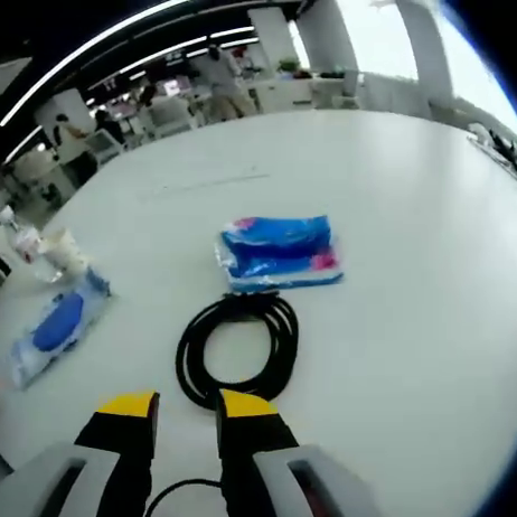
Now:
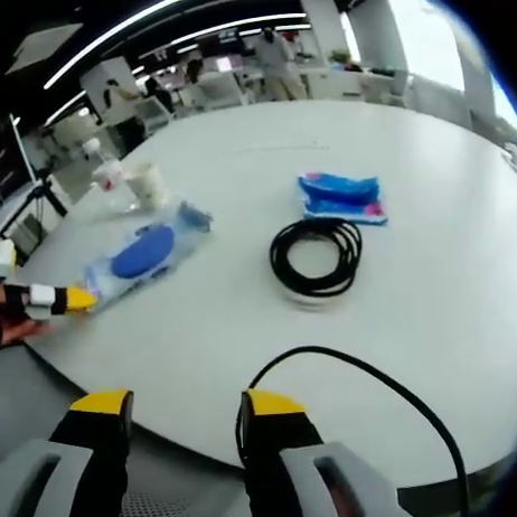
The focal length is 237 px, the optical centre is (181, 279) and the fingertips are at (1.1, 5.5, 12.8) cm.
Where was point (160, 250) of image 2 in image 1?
[70, 322]
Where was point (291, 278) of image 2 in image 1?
[207, 385]
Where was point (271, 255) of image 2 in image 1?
[179, 357]
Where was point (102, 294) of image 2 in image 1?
[26, 370]
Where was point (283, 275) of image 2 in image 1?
[197, 382]
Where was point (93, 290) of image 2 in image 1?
[19, 366]
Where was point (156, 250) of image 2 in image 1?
[66, 322]
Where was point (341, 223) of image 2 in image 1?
[275, 300]
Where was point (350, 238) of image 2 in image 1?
[286, 322]
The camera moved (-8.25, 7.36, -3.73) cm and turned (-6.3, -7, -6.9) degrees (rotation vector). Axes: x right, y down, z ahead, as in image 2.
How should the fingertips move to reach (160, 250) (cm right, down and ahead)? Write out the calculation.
In image 1: (70, 322)
Lens distortion: too large to triangulate
Depth ≈ 33.6 cm
Right of the camera = (x − centre x) × depth ÷ focal length = (160 − 181) × 33.6 ÷ 237 = -3.0 cm
Down from the camera = (y − centre y) × depth ÷ focal length = (250 − 279) × 33.6 ÷ 237 = -4.1 cm
Offset = (right, down, depth) − fingertips = (-3.0, -4.1, 33.6) − (1.1, 5.5, 12.8) = (-4.1, -9.6, 20.8) cm
Between the fingers? no
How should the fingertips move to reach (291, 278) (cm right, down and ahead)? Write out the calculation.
In image 1: (207, 385)
Lens distortion: too large to triangulate
Depth ≈ 22.6 cm
Right of the camera ≈ 11.4 cm
Down from the camera ≈ -0.1 cm
Offset = (right, down, depth) − fingertips = (11.4, -0.1, 22.6) − (1.1, 5.5, 12.8) = (10.3, -5.6, 9.8) cm
Between the fingers? no
